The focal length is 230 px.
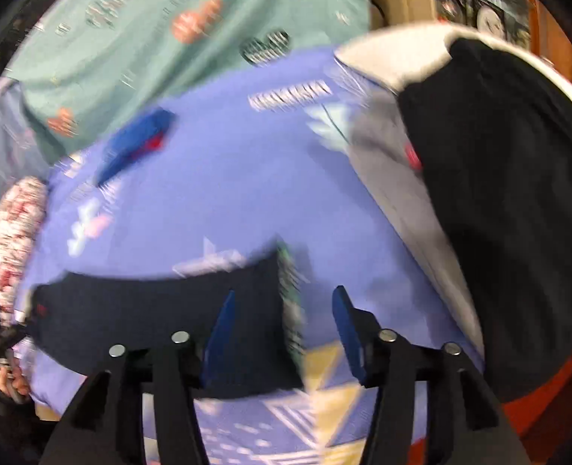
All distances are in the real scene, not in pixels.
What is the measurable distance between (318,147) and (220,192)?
167 mm

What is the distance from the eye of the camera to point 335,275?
0.710 ft

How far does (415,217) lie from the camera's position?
0.218 metres

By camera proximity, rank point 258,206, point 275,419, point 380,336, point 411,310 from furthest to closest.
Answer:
point 258,206 > point 411,310 > point 275,419 > point 380,336

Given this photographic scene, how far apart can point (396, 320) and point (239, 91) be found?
0.566 meters

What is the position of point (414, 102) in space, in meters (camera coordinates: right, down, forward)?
(0.148, -0.151, 0.206)

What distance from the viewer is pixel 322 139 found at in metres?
0.360

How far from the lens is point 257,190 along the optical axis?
31.4 centimetres

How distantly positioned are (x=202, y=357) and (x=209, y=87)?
2.162 ft

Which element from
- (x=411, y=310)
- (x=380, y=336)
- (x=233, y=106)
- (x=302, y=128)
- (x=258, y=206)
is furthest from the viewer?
(x=233, y=106)

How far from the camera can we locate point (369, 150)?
0.298 metres

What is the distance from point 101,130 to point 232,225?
0.731 metres

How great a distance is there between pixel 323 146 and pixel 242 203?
0.158 metres

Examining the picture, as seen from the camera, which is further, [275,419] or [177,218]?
[177,218]

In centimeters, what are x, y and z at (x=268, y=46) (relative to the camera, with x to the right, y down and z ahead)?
(-5.2, -55.7, 52.6)

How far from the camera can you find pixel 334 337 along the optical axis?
180 millimetres

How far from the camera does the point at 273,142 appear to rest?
0.377 m

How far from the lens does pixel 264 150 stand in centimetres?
36.7

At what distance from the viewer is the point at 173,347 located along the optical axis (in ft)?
0.224

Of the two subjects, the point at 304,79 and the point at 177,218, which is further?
the point at 304,79

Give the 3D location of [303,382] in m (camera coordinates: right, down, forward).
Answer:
(0.014, 0.123, 0.161)

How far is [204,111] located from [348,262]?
48.6cm

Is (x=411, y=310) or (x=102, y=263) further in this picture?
(x=102, y=263)
